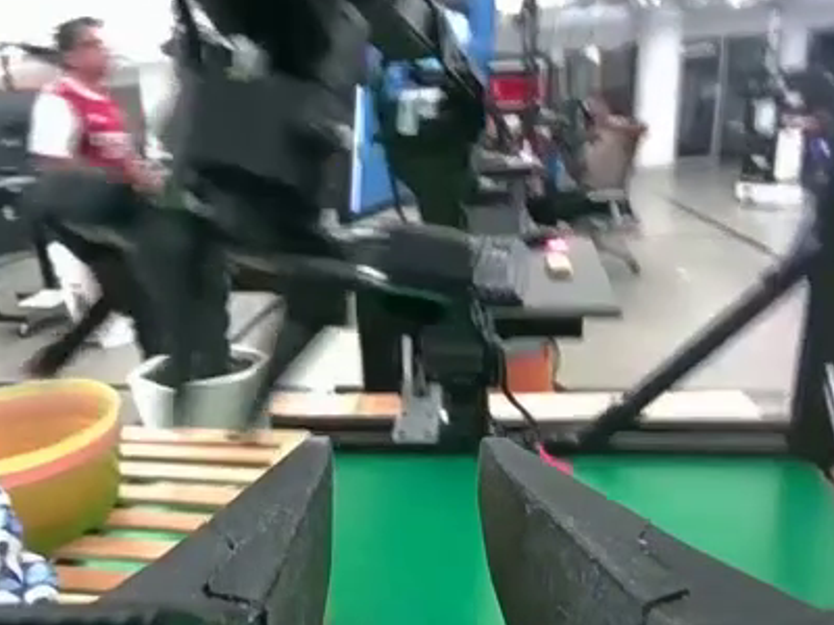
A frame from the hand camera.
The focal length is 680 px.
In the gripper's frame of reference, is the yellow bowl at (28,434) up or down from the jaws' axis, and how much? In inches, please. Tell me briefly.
Move the gripper 5.2 in down.
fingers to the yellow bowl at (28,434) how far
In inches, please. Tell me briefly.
My estimate: 14.3 in.
